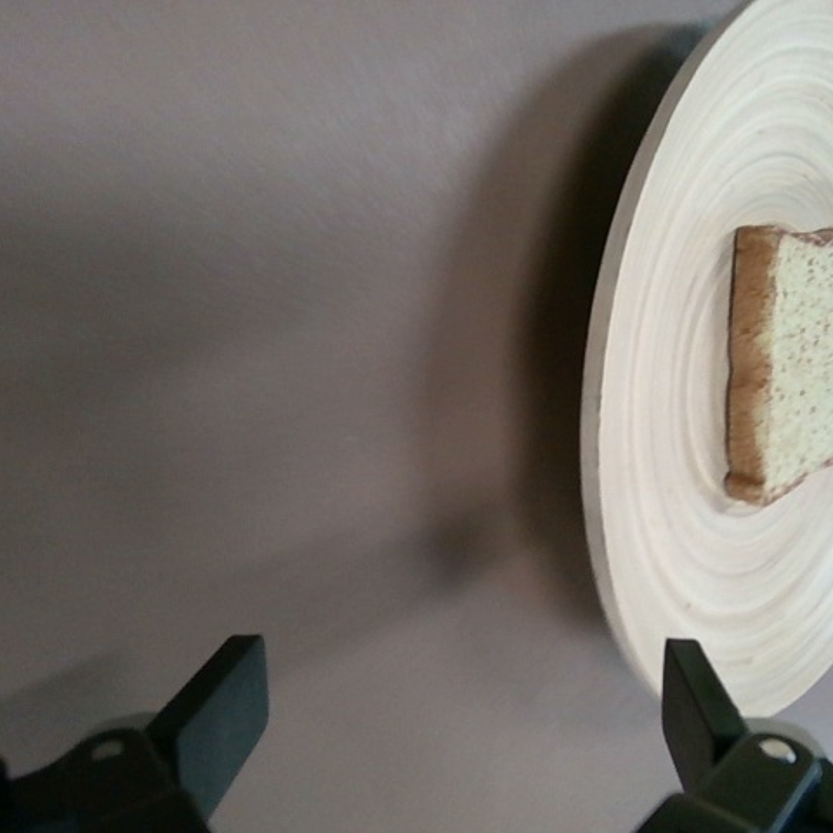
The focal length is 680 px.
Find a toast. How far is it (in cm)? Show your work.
Pixel: (828, 360)
Opposite edges: (822, 467), (829, 230)
Size in pixels = √((829 - 822)² + (467 - 230)²) = 237 px
Real size ≈ 10.6 cm
Distance from the camera = focal length × real size / size in pixels = 680 × 10.6 / 237 = 30.4 cm
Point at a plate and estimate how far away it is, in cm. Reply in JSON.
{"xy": [691, 557], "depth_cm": 27.4}
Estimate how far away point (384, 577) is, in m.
0.20
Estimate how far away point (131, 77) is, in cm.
13.7
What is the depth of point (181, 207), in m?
0.15
